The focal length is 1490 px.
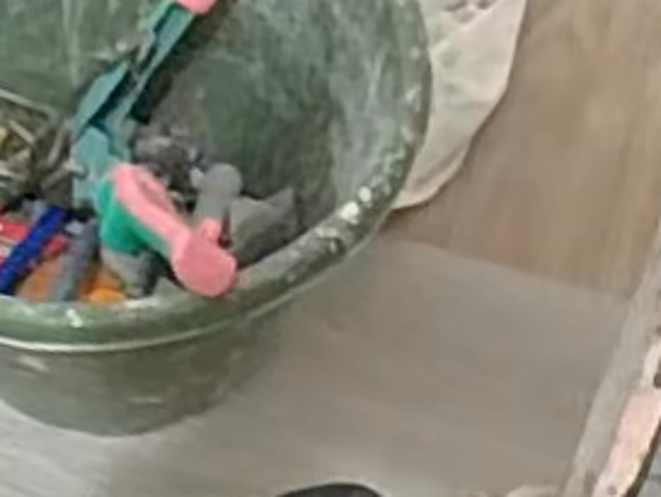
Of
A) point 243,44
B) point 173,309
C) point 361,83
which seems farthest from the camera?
point 243,44

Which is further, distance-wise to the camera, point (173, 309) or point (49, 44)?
point (49, 44)

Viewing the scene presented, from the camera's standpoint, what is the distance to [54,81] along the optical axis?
72.5 centimetres

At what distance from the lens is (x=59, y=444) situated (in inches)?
26.25

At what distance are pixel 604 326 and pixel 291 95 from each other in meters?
0.18

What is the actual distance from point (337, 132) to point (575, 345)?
0.15 meters

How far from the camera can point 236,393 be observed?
678 millimetres

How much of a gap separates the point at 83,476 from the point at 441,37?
298mm

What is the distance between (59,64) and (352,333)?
19.1 cm

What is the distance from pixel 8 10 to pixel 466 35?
0.24 metres

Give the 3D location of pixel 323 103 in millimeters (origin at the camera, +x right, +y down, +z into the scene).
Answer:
(-3, -64, 670)

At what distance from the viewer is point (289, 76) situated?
68.7 cm

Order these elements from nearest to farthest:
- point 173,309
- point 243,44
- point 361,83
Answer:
point 173,309
point 361,83
point 243,44

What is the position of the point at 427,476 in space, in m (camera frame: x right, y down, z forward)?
(0.043, 0.102, 0.664)

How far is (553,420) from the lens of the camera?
2.221 feet

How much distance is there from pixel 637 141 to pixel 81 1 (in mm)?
291

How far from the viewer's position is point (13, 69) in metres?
0.71

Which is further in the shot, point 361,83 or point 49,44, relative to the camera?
point 49,44

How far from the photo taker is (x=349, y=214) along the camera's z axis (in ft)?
1.76

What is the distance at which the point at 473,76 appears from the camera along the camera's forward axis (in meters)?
0.77

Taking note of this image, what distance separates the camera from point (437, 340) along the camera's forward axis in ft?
2.32

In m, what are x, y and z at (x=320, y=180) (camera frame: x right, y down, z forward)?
(-0.004, -0.030, 0.681)
